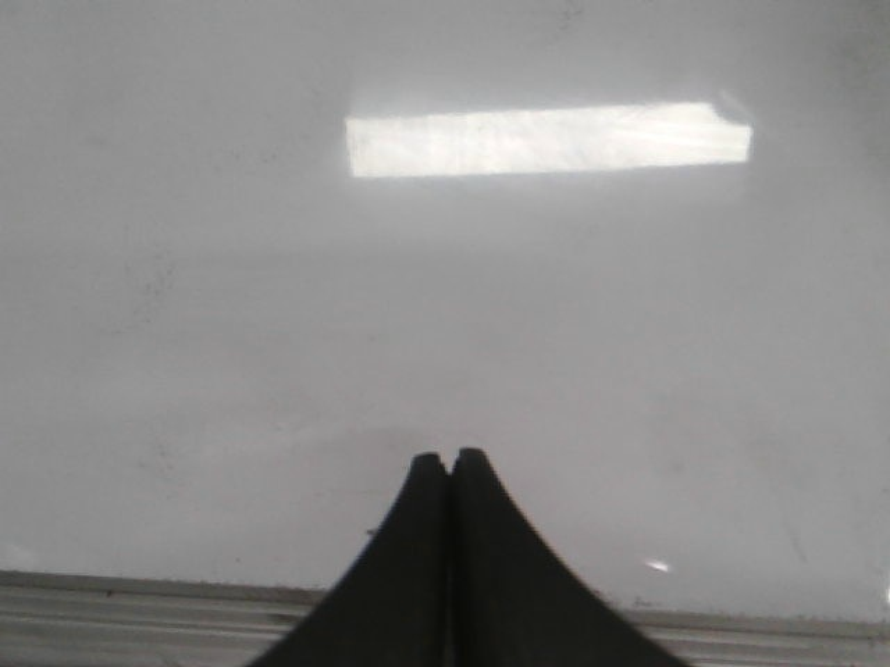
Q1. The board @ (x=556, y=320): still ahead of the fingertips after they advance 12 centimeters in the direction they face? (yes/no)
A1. no

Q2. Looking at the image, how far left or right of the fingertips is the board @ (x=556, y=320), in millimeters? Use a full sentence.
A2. Compared with the fingertips, the board @ (x=556, y=320) sits off to the side by 26 millimeters to the right.

